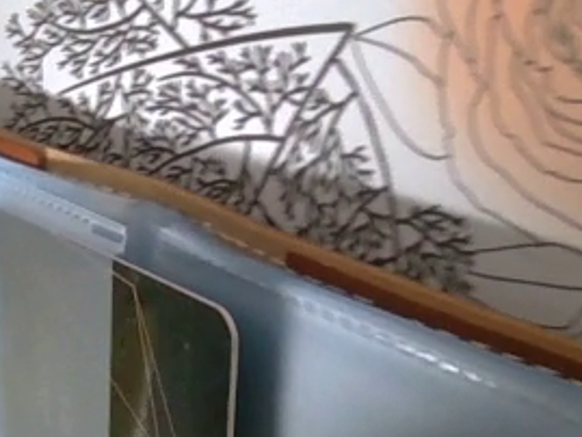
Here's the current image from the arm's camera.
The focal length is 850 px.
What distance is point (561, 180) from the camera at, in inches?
The camera is 3.1 in from point (561, 180).
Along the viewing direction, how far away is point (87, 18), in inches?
I'd estimate 4.6 in.
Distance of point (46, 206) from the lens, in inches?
The depth is 4.3 in.
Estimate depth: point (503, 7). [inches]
It's about 3.1 in away.
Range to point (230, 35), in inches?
About 3.9 in from the camera.
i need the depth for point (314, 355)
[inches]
Looks like 3.2 in.
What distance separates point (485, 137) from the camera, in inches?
3.2 in.
